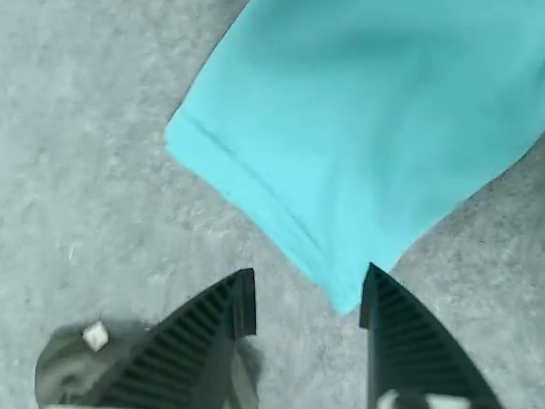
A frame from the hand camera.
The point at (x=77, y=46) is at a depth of 26.6 centimetres.
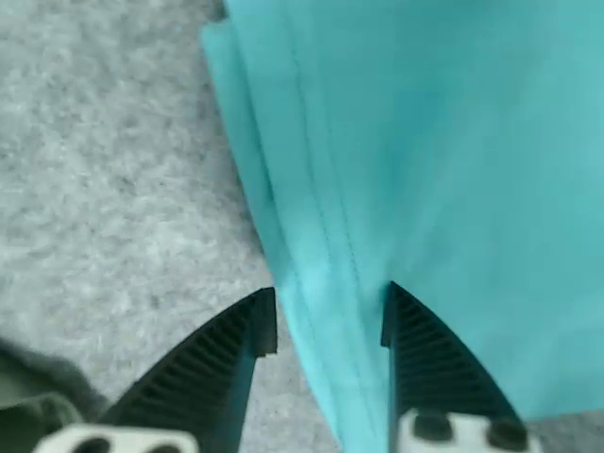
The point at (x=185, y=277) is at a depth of 13.5 centimetres.
